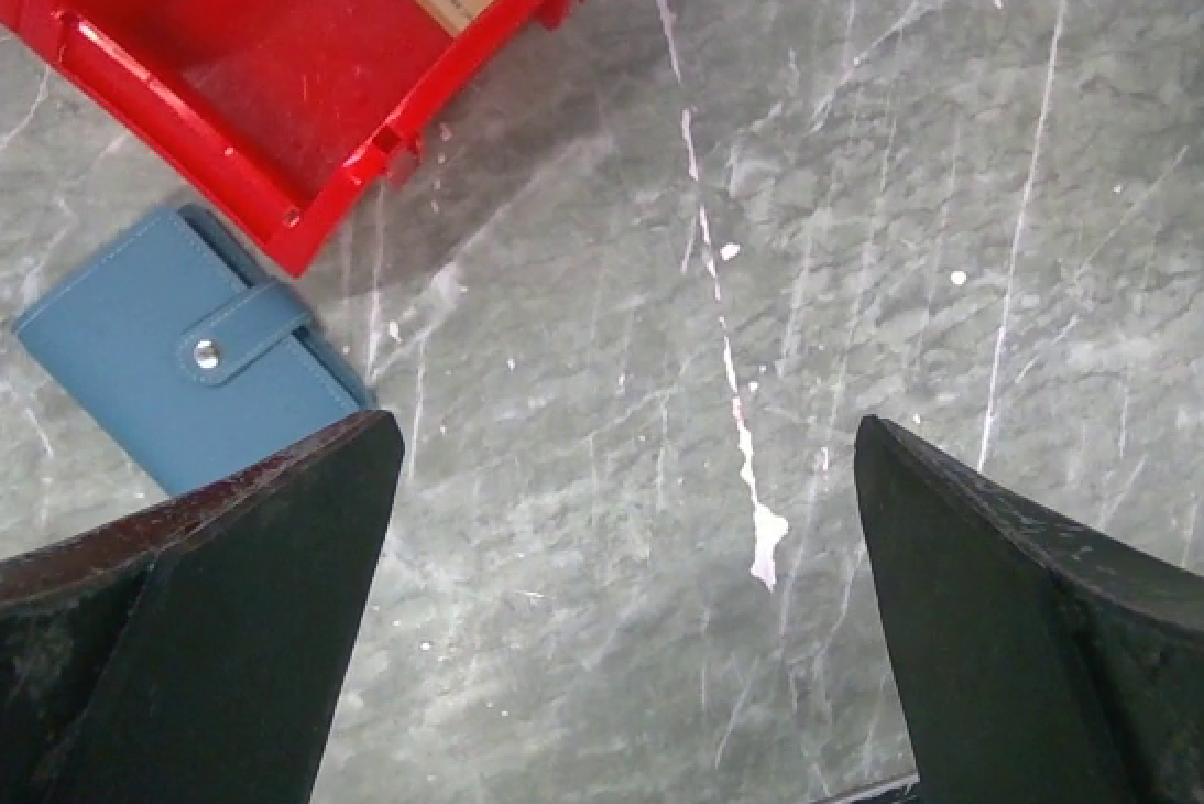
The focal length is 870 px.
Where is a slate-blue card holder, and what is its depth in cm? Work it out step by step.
Pixel: (199, 360)
Edges: (111, 433), (283, 285)
Apparent span = √((283 - 111)² + (433 - 285)²) = 227 px
Actual span ≈ 8.0 cm
Distance from the camera = focal length × actual span / apparent span = 870 × 8.0 / 227 = 30.7 cm
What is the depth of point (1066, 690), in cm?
8.0
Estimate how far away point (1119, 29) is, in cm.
41.9
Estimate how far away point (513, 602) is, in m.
0.36
